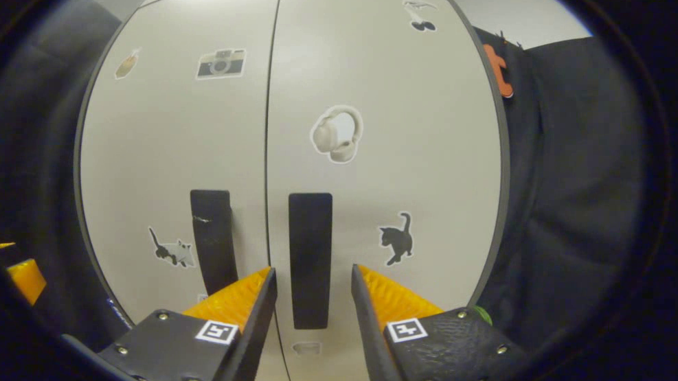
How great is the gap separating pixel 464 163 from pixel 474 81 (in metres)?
0.11

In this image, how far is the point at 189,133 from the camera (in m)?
0.14

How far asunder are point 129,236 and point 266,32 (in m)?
0.26

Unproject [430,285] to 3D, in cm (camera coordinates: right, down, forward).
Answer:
(9.5, 10.9, 19.4)

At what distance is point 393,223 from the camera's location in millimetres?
177

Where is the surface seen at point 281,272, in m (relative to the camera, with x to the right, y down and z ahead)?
(-0.045, 0.077, 0.166)

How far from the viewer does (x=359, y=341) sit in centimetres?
19.3

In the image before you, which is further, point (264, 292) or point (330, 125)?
point (330, 125)

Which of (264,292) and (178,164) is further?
(178,164)

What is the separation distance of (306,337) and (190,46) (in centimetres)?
35.0

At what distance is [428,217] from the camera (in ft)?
0.60

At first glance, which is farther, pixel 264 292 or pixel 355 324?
pixel 355 324

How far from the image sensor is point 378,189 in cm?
17.1

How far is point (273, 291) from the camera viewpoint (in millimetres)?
139

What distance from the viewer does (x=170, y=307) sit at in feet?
0.51

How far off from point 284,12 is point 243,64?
0.272 ft

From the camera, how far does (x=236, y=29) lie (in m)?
0.14
